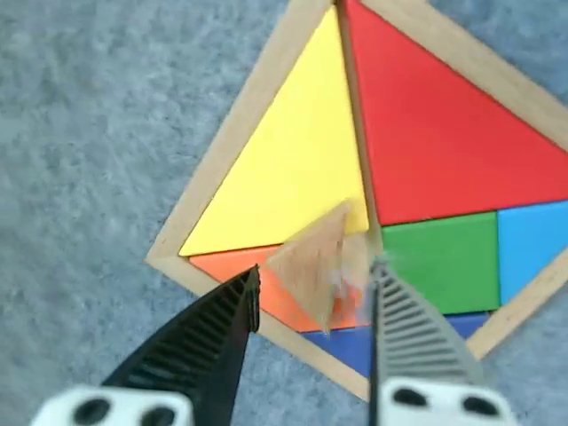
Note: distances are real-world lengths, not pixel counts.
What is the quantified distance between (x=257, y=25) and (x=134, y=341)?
137mm

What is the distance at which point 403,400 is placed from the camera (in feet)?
0.24

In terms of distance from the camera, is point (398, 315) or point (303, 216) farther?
point (303, 216)

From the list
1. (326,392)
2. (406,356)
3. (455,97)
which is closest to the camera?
(406,356)

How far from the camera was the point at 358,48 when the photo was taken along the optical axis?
0.380ft

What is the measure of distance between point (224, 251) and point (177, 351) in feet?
0.19

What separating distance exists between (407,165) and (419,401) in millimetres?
72

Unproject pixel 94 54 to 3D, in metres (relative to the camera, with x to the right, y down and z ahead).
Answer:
(-0.064, -0.054, 0.137)

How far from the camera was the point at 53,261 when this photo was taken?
16.7cm

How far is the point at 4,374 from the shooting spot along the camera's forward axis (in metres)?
0.19

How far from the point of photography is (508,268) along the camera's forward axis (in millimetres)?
132

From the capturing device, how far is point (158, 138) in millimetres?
144

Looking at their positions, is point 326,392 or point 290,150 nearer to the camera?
point 290,150

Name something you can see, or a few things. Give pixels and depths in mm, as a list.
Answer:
- green square [435, 261]: 135 mm
- yellow triangle [293, 169]: 131 mm
- tray [235, 133]: 130 mm
- pale wood-coloured triangle [315, 267]: 130 mm

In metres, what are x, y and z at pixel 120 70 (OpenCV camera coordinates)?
(-0.056, -0.049, 0.137)

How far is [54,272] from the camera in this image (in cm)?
16.9

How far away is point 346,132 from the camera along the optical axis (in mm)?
124

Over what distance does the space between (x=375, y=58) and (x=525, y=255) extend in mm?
79
